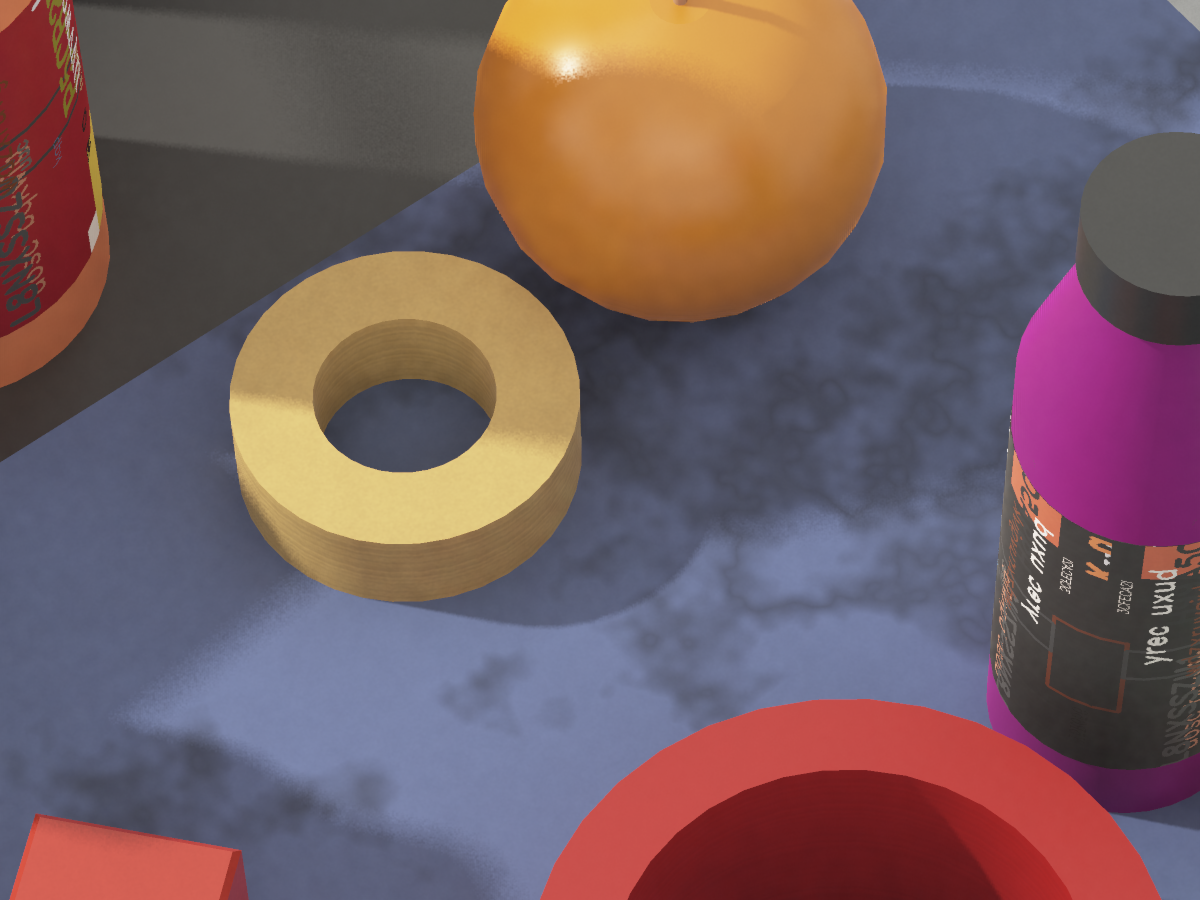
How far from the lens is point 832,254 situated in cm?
95.0

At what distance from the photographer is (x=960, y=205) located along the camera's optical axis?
0.983 meters

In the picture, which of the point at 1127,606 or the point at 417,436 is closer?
the point at 1127,606

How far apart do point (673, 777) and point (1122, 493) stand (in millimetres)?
89

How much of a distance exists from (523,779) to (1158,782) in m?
0.107

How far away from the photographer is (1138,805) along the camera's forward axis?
913 mm

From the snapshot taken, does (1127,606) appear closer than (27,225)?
Yes

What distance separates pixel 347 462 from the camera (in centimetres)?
93.3

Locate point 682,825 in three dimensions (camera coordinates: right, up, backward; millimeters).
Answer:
(13, -60, -860)

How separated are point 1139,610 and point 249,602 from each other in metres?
0.167

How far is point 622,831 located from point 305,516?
0.099 m

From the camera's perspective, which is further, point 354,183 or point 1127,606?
point 354,183

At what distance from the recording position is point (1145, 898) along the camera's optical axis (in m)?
0.852

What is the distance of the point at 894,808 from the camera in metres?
0.874

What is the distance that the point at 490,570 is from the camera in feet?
3.078

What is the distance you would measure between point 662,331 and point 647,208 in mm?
51

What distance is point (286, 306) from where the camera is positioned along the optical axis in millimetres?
950

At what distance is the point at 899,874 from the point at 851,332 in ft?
0.390

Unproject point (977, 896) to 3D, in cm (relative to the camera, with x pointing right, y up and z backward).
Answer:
(6.2, -7.3, -88.6)

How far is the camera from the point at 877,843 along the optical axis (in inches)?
34.84

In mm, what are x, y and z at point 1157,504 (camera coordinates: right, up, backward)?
(86, -8, -833)
